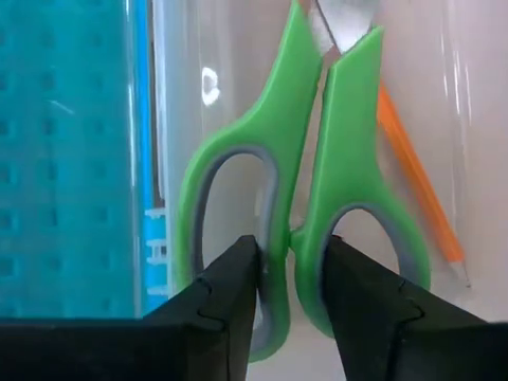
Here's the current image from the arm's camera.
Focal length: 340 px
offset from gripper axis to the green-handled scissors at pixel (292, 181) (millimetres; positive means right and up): [-2, 26]
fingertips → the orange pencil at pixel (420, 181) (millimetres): 66
